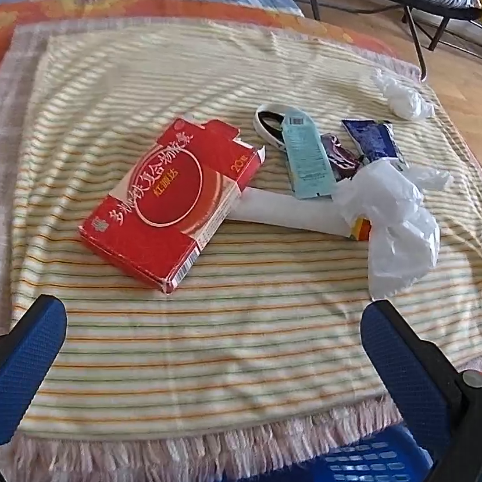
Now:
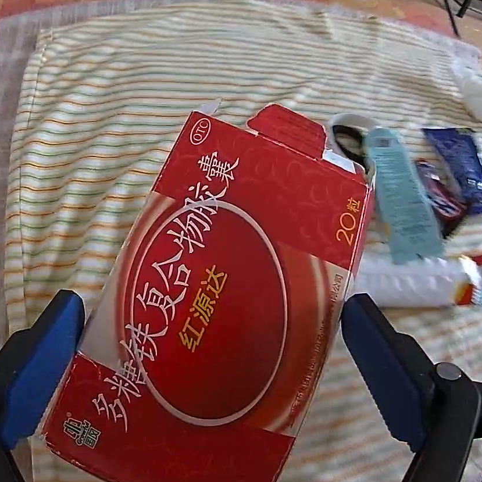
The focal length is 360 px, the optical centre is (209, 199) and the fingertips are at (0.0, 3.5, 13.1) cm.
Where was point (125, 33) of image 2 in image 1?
[115, 44]
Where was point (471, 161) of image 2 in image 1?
[379, 140]
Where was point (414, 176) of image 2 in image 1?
[319, 142]
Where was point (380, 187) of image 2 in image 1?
[290, 149]
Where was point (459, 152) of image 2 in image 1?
[369, 134]
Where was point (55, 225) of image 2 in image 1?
[54, 162]
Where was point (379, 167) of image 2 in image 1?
[290, 136]
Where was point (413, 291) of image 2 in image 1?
[315, 218]
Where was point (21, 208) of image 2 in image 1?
[31, 150]
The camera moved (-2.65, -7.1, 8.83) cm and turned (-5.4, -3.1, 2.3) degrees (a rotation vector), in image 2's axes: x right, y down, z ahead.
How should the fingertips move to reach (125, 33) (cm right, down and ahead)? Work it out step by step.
In image 1: (115, 44)
Lens distortion: too large to triangulate
Depth: about 30.2 cm
Right of the camera: about -7.8 cm
Down from the camera: about -15.4 cm
From the fingertips = (right, down, depth) - fingertips = (-7.8, -15.4, 30.2) - (0.0, 3.5, 13.1) = (-7.8, -18.9, 17.1) cm
If I closed now, would that point be between the fingertips? no
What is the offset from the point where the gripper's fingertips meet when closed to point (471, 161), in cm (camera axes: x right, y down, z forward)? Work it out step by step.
In image 1: (379, 140)
Lens distortion: too large to triangulate
Depth: about 24.9 cm
Right of the camera: about 22.6 cm
Down from the camera: about -3.3 cm
From the fingertips = (right, down, depth) - fingertips = (22.6, -3.3, 24.9) - (0.0, 3.5, 13.1) = (22.6, -6.8, 11.8) cm
If I closed now, would that point be between the fingertips? no
